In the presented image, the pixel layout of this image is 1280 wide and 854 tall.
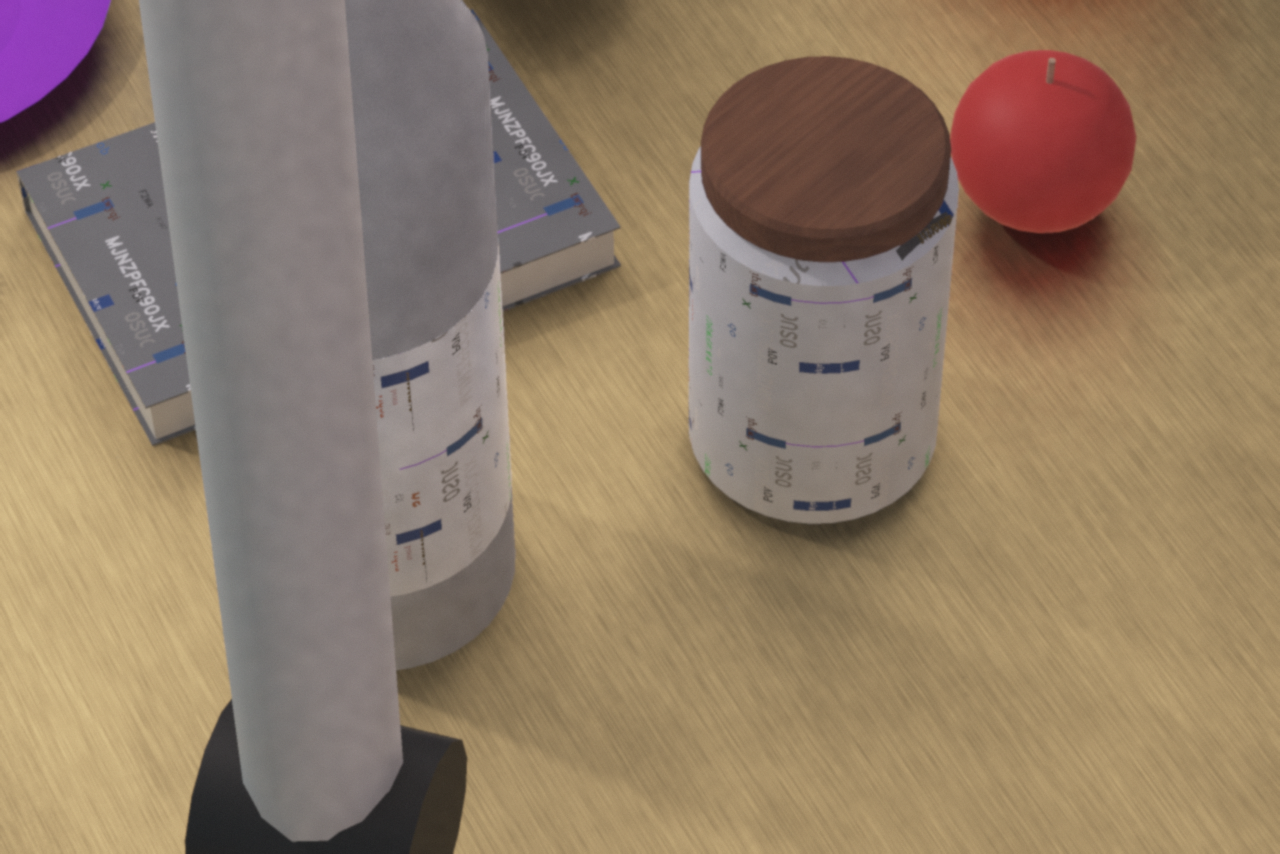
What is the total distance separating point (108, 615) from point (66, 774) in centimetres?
6.3

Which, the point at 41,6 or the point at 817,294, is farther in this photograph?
the point at 41,6

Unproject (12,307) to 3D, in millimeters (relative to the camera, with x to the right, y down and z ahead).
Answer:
(-219, -42, 1281)

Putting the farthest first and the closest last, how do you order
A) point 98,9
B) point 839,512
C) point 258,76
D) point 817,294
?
1. point 98,9
2. point 839,512
3. point 817,294
4. point 258,76

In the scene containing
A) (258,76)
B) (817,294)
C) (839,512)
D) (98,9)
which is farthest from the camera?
(98,9)

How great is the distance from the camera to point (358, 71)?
39.01 inches

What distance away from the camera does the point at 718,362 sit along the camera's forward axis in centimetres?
117.1

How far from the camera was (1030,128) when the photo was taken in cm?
125.6

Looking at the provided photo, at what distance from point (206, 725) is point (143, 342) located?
14.7cm

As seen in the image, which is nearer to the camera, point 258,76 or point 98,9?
point 258,76

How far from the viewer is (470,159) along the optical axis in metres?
1.029

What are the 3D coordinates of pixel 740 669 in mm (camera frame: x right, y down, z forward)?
(32, 78, 1181)

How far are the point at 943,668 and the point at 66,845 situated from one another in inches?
11.19

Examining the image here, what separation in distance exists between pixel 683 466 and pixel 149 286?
19.5cm

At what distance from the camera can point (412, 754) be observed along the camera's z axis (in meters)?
1.004

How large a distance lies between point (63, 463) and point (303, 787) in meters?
0.292

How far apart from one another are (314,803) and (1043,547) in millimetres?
324

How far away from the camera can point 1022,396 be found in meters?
1.252

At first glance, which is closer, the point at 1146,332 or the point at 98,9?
the point at 1146,332

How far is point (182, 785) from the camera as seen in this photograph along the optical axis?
1.155 metres

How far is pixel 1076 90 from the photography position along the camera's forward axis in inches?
49.67

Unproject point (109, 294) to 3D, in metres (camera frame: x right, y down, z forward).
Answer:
(-0.182, -0.045, 1.256)

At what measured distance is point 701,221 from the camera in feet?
3.723
